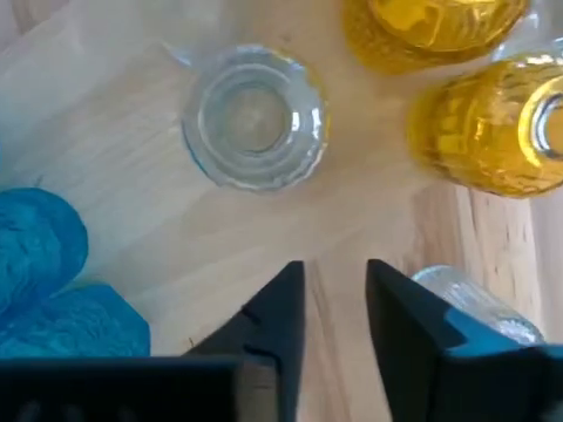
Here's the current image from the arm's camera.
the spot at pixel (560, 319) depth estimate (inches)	12
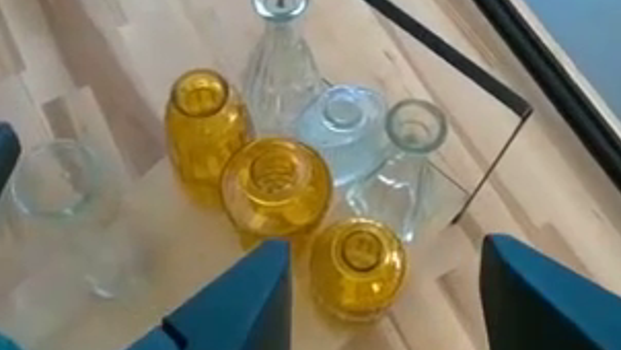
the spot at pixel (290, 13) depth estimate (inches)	16
